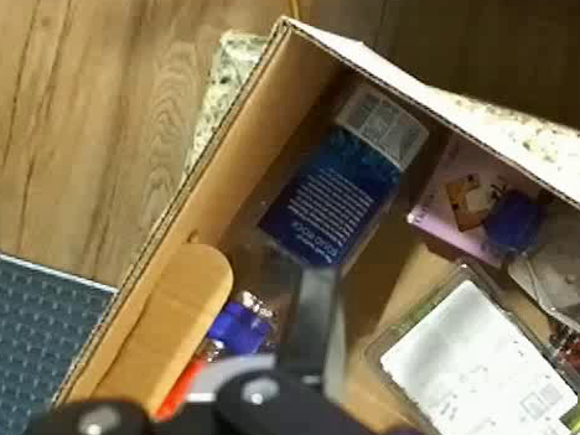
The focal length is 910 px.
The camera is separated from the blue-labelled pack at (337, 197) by 50.0 cm.
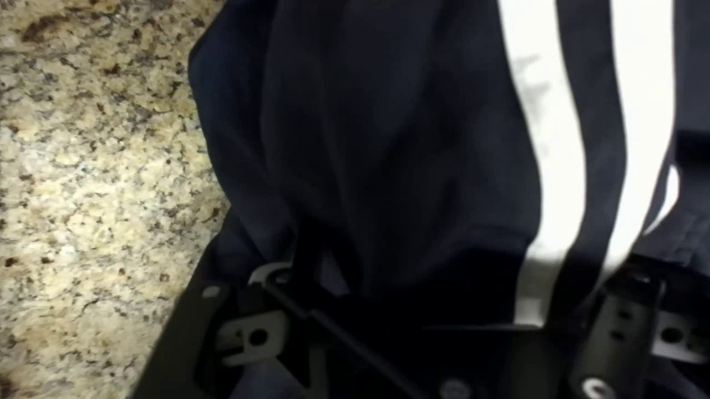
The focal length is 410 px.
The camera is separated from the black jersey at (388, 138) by 10.3 cm.
